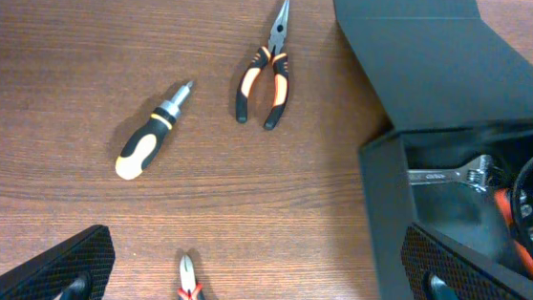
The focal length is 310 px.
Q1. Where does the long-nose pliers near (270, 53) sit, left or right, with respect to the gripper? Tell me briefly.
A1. I'd say right.

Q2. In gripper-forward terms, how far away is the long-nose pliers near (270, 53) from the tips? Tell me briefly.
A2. 282 mm ahead.

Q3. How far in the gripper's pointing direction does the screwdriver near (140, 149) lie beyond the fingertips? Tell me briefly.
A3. The screwdriver near (140, 149) is 182 mm ahead.

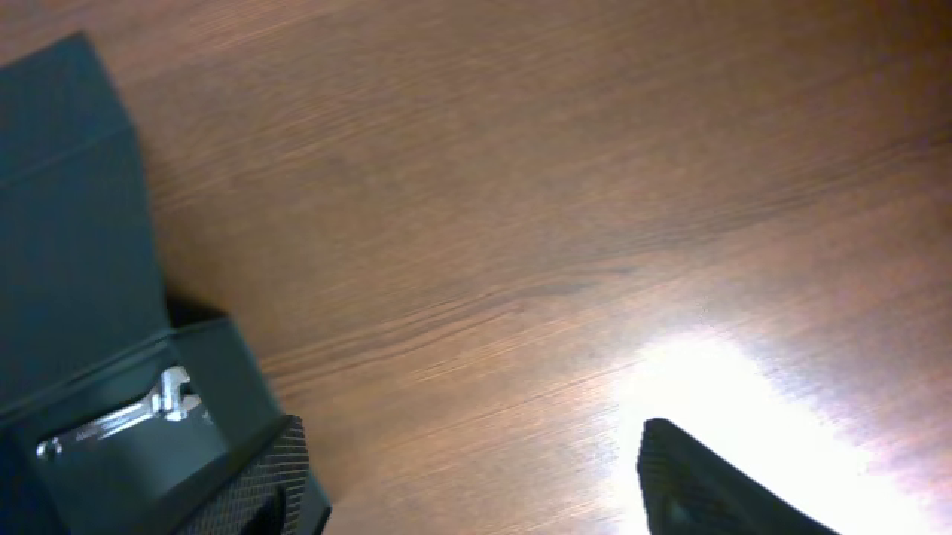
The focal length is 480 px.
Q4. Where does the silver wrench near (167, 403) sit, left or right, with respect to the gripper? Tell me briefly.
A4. I'd say left.

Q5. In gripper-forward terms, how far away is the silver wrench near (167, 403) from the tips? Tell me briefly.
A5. 225 mm ahead.

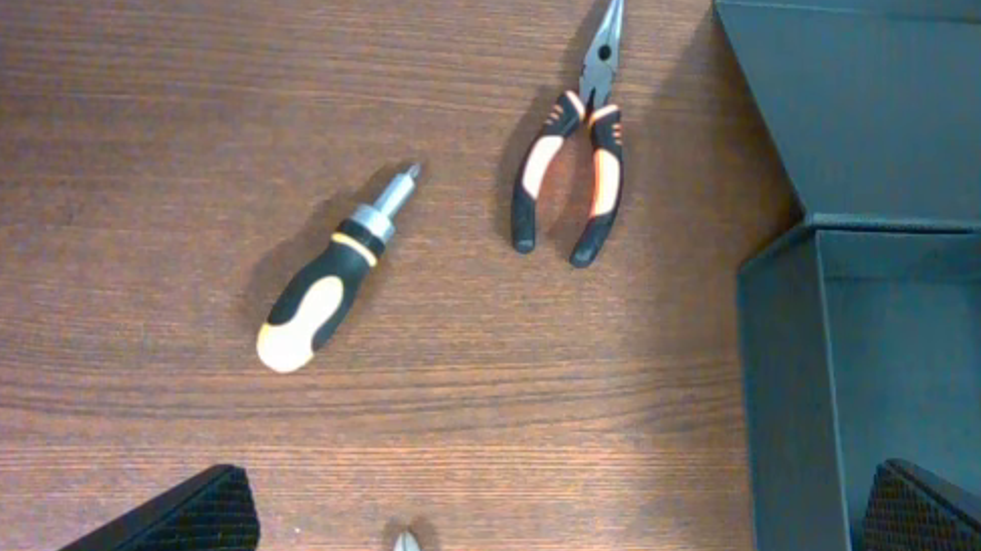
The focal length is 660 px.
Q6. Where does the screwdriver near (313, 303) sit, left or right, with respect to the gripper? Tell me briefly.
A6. I'd say left.

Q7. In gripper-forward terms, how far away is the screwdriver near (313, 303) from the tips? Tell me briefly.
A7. 183 mm ahead.

